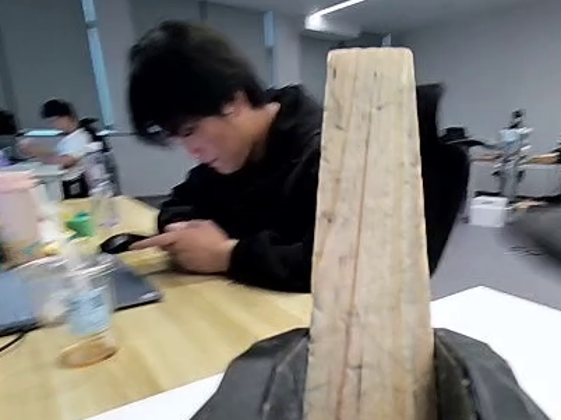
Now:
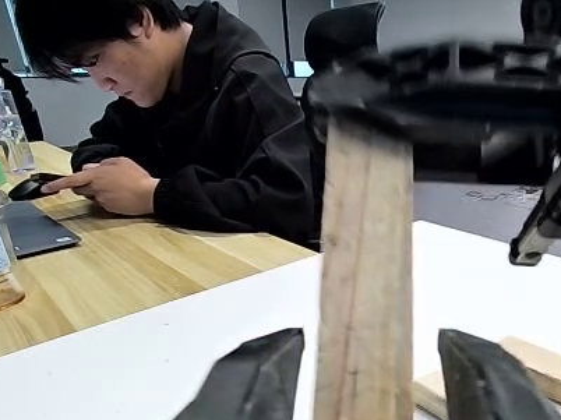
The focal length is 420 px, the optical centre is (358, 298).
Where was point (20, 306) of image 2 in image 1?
[111, 360]
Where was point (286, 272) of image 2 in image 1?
hidden
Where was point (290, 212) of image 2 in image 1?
hidden
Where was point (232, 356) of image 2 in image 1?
on the gripper
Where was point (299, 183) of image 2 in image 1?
hidden
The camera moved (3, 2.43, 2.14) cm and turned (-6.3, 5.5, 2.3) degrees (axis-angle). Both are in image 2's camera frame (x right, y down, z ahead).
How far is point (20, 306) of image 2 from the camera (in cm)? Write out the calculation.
Match in image 1: (111, 360)
Lens distortion: small
With the camera's turn undone = (111, 360) rotated by (6.3, -5.5, -2.3) degrees = (59, 327)
Disparity in x = 59 - 20 = 39 px
Pixels from centre = 59 - 358 = -299 px
Depth = (focal length × move right - pixels from centre × move ahead) / disparity = (420 × 3 - (-299) × 2.14) / 39 = (1260 - (-639.86)) / 39 = 1899.86 / 39 = 48.7 cm
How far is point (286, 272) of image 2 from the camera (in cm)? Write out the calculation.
Match in image 1: hidden, so can't triangulate
Estimated depth ≈ 52.1 cm
